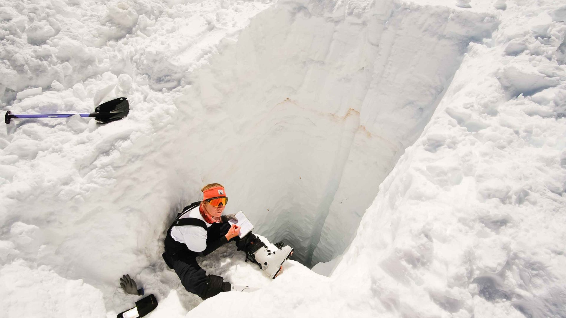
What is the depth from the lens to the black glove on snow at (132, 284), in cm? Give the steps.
Edge pixels: (121, 276), (142, 295)
Physical size across the line of sight ≈ 28.8 cm
Apparent size = √((142 − 121)² + (295 − 276)²) = 28 px
Focal length ≈ 280 px
Distance = focal length × physical size / apparent size = 280 × 28.8 / 28 = 288.0 cm
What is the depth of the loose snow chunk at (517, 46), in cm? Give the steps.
Edge pixels: (505, 47), (526, 47)
Physical size across the line of sight ≈ 20.7 cm
Apparent size = 526 − 505 = 21 px
Distance = focal length × physical size / apparent size = 280 × 20.7 / 21 = 276.0 cm
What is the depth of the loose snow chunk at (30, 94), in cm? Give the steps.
Edge pixels: (16, 97), (42, 89)
Physical size across the line of sight ≈ 28.2 cm
Apparent size = √((42 − 16)² + (97 − 89)²) = 27 px
Distance = focal length × physical size / apparent size = 280 × 28.2 / 27 = 292.4 cm
